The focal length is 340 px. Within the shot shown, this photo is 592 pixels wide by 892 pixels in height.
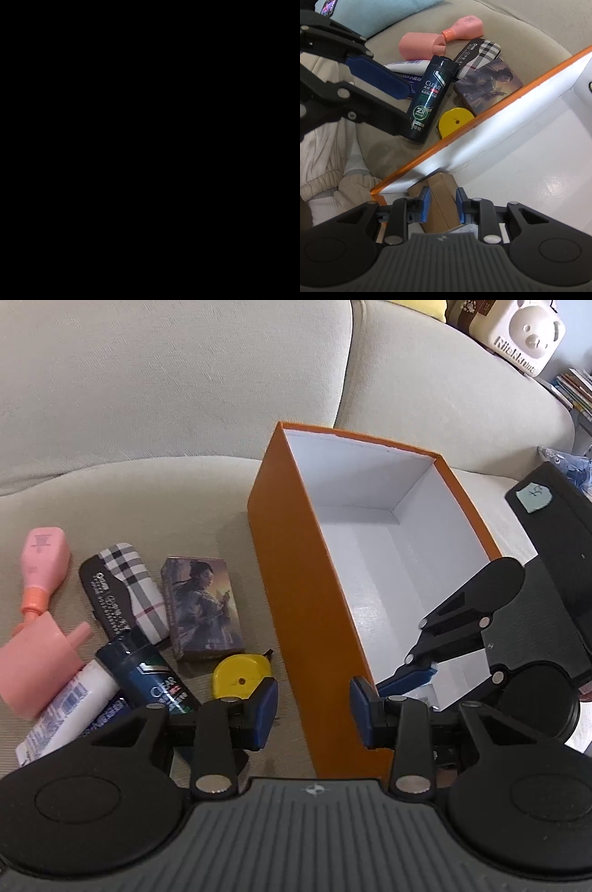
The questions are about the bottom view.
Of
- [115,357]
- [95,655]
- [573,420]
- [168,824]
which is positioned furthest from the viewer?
[573,420]

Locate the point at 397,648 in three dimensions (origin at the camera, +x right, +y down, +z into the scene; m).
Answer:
(0.100, 0.052, 0.326)

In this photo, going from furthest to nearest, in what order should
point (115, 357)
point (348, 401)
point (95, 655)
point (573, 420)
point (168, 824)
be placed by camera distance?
point (573, 420) > point (348, 401) > point (115, 357) > point (95, 655) > point (168, 824)

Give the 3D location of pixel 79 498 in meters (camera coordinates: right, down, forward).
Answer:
(-0.239, -0.106, 0.311)

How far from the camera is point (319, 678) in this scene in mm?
231

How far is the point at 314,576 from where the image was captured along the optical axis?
22.8 cm

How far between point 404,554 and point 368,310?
40.0 cm

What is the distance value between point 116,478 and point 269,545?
0.210 metres

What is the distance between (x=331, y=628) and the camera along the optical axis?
211mm

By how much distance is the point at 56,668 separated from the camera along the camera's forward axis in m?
0.197

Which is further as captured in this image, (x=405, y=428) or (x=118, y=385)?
(x=405, y=428)

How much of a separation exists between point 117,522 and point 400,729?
330 millimetres

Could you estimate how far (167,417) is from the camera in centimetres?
38.6

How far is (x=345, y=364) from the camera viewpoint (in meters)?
0.439

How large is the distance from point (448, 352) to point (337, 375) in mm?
254

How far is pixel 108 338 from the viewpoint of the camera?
0.886 feet

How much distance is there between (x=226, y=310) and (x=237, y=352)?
0.217ft

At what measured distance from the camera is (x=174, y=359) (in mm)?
335

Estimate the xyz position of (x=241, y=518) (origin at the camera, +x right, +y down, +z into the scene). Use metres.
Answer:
(-0.058, -0.083, 0.355)

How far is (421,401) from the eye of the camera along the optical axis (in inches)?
20.91

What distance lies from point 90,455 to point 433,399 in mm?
593

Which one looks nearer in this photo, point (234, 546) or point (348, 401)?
point (234, 546)
